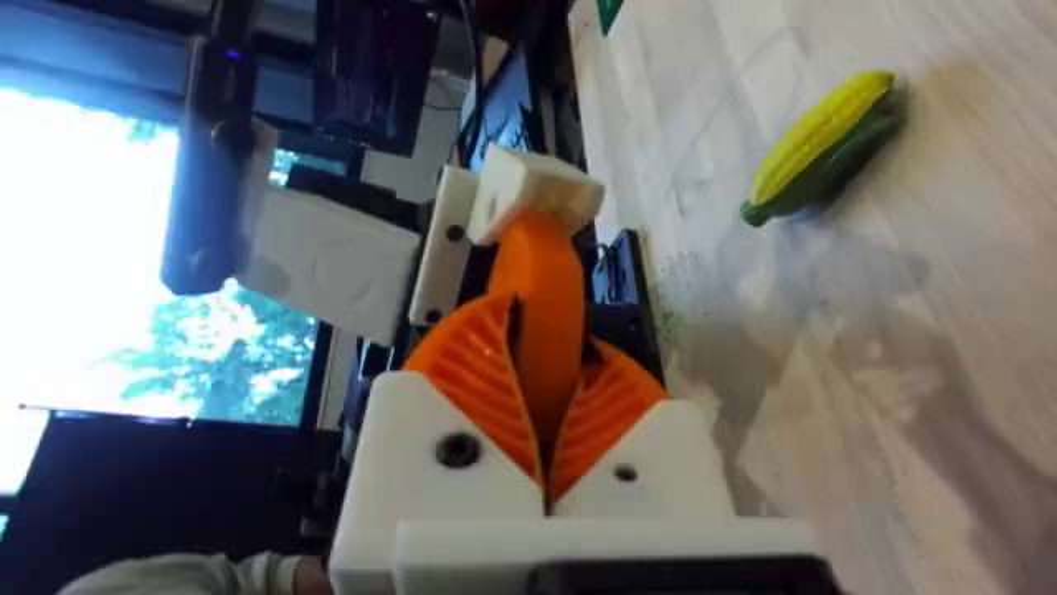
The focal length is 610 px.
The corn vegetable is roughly 3.9 cm across.
